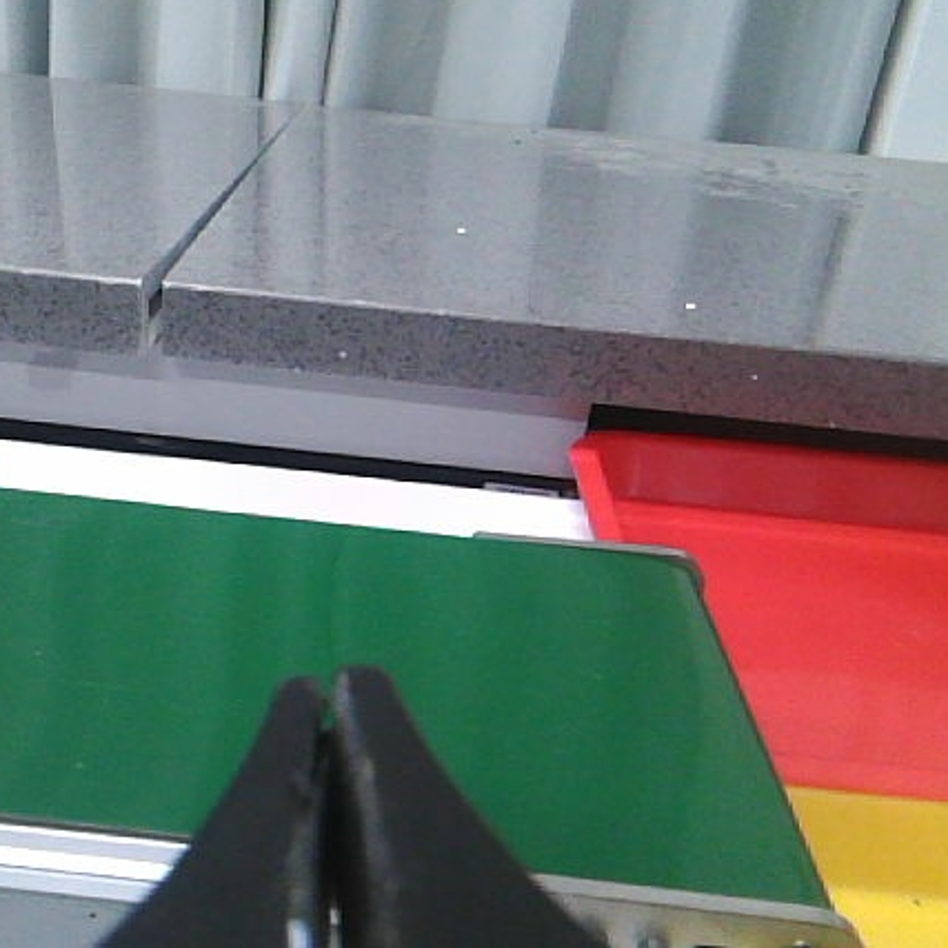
| the yellow tray at [931, 886] alignment move from the gripper axis (inches) | right by 7.0, down by 6.3 |
| approach-axis distance from the gripper tips to the red tray at [864, 598] (inches) | 12.9 |
| left or right from the fingertips to the red tray at [864, 598] | right |
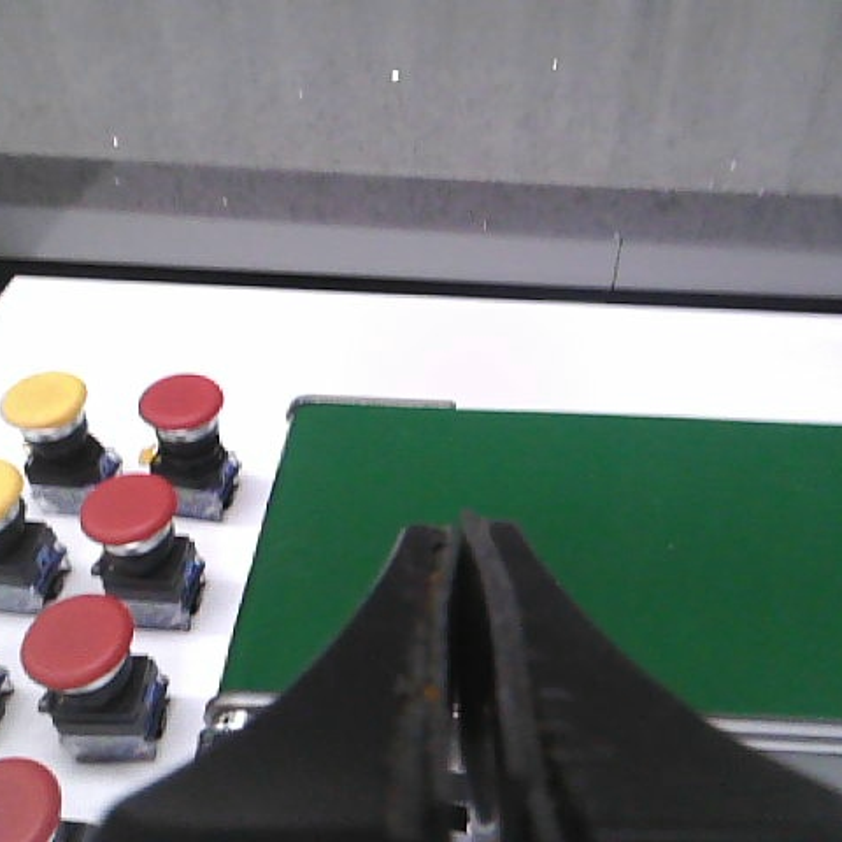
| approach-axis distance from the gripper tips to the green conveyor belt at [646, 562] (inches) | 8.1 |
| left or right from the fingertips to the red buttons at [130, 509] | left |
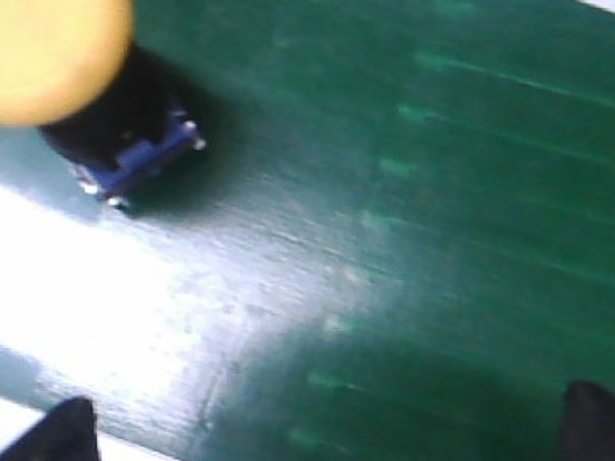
| approach-axis distance from the gripper tips to the yellow button at [15, 16] (inches) | 1.2 |
| left or right from the fingertips to the yellow button at [15, 16] | left |
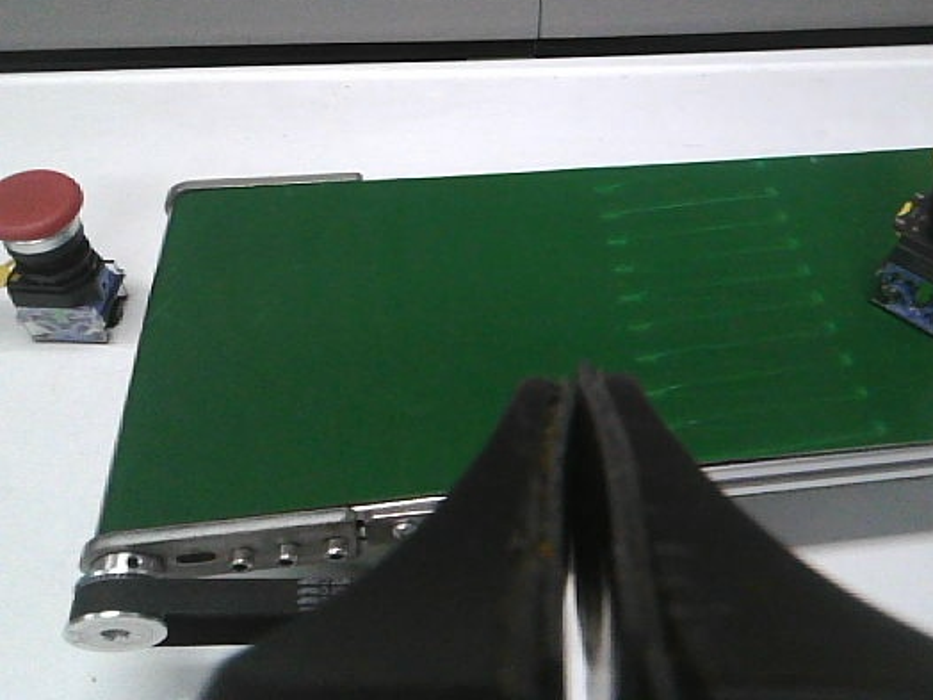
| approach-axis distance from the gripper tips to the belt at [446, 362] (inches) | 7.2 |
| left or right from the fingertips to the belt at [446, 362] | left |
